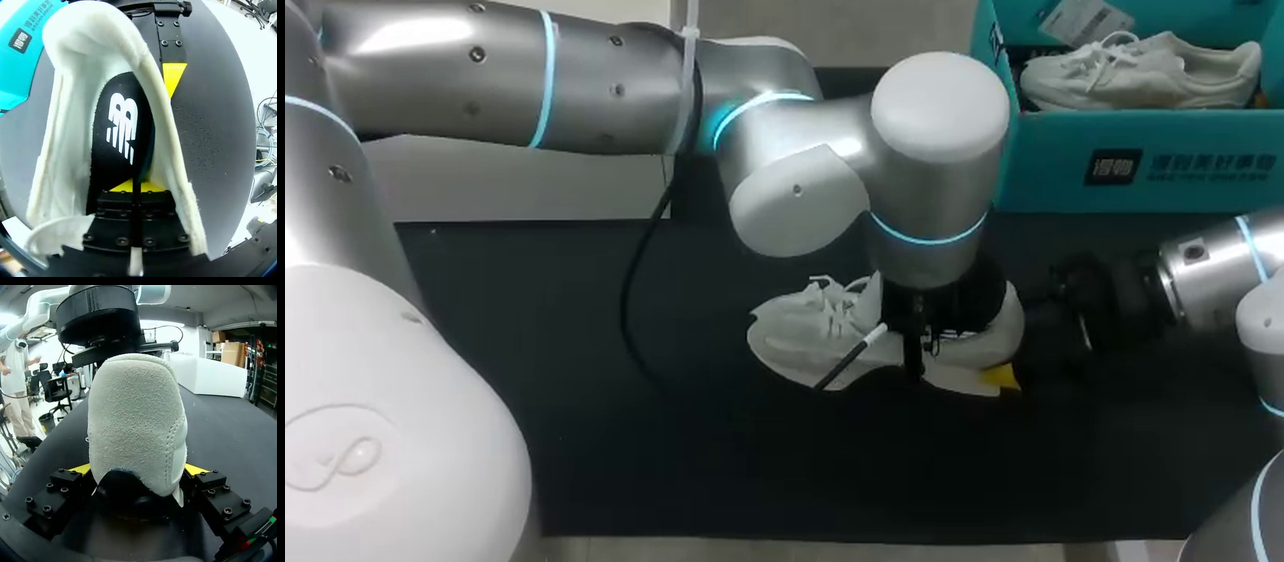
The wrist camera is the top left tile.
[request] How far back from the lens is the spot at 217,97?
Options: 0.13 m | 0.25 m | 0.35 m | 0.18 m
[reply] 0.13 m
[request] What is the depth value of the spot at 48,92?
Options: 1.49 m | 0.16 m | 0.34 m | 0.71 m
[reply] 0.16 m
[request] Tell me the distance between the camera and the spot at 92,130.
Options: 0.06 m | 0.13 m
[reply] 0.13 m
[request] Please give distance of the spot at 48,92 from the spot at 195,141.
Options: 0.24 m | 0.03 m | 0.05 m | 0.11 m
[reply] 0.24 m
